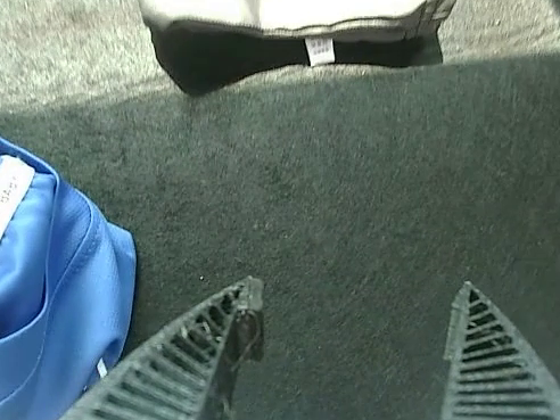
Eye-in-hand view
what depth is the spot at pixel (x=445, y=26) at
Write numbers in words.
Three hundred sixteen millimetres.
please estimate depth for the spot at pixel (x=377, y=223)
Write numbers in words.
Two hundred seventy-nine millimetres.
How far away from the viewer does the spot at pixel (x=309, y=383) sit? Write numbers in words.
Two hundred fifty-four millimetres.
